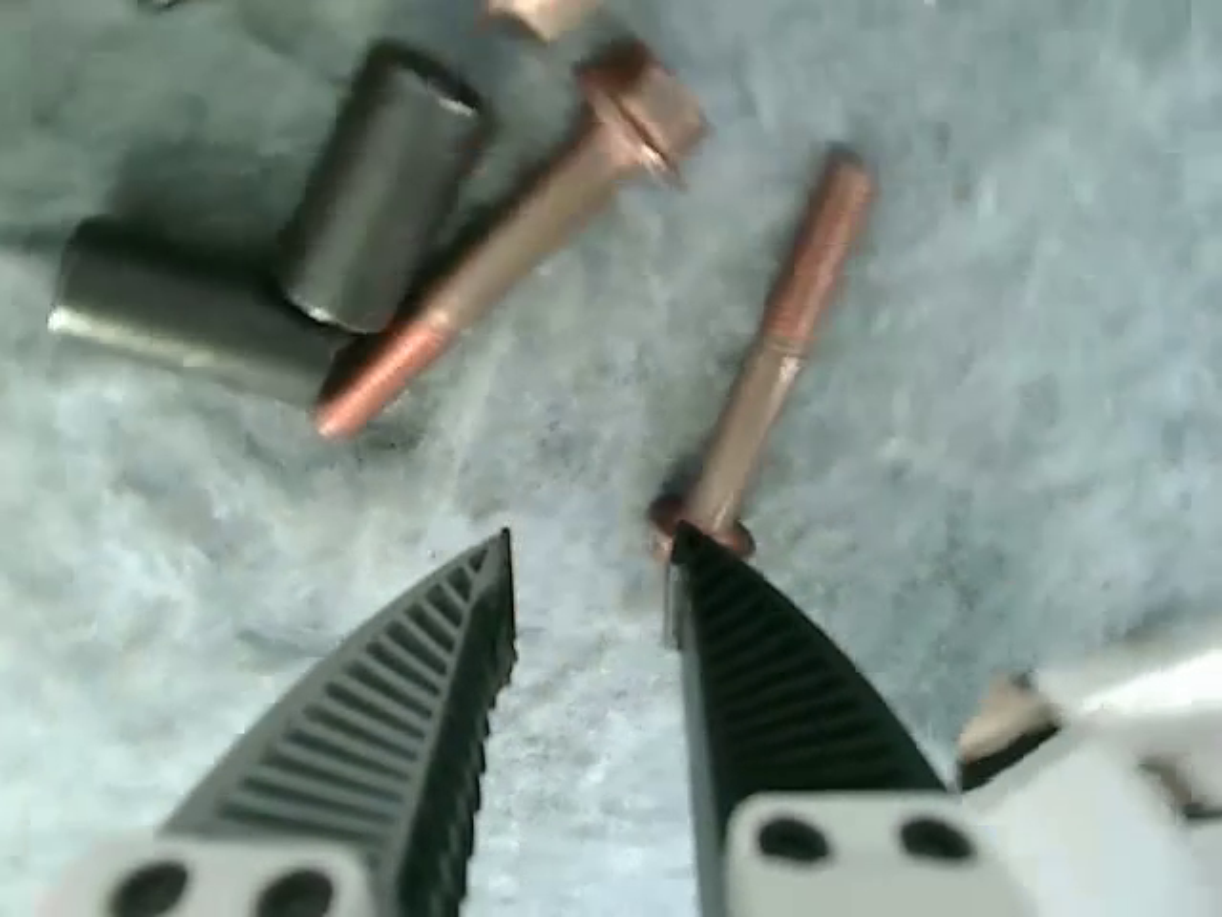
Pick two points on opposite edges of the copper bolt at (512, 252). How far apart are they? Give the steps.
Real size ≈ 7.3 cm
Edge pixels: (366, 423), (667, 72)
Size in the image = √((667 - 366)² + (423 - 72)²) = 462 px
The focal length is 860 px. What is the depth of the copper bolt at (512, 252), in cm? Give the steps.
Distance from the camera = focal length · real size / size in the image = 860 · 7.3 / 462 = 13.6 cm
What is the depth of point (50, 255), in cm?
12.6
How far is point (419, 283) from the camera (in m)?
0.14
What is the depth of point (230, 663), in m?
0.17
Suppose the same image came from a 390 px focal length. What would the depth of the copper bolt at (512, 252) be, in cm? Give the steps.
Distance from the camera = focal length · real size / size in the image = 390 · 7.3 / 462 = 6.2 cm
